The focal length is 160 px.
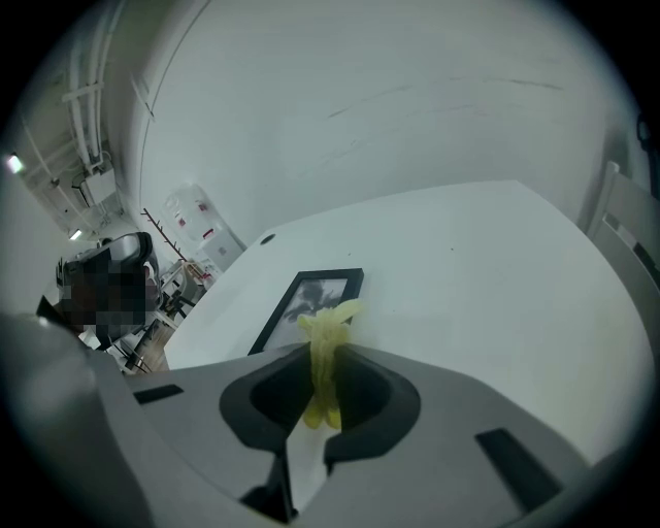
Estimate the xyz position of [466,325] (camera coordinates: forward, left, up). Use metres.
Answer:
(0.115, -0.133, -0.060)

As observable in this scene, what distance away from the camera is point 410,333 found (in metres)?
0.136

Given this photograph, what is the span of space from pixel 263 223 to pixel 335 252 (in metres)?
0.880

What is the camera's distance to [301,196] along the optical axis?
30.25 inches

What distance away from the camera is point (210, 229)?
1095mm

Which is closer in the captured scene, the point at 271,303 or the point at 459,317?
the point at 459,317

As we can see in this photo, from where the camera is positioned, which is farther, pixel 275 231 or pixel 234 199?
pixel 234 199

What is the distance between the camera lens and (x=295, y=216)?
86.9 cm

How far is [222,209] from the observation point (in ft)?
3.443

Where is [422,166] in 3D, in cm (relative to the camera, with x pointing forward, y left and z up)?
(48.8, -35.9, 37.3)

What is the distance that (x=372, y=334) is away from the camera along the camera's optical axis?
0.151 m

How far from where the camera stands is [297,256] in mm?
350

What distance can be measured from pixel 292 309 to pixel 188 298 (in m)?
1.762

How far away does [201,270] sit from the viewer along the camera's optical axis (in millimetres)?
1994

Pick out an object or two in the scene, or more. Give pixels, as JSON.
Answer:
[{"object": "cloth", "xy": [328, 333]}]

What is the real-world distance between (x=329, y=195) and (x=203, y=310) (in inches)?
26.85

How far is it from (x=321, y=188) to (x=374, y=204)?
0.405 metres

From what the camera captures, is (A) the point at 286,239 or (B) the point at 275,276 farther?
(A) the point at 286,239
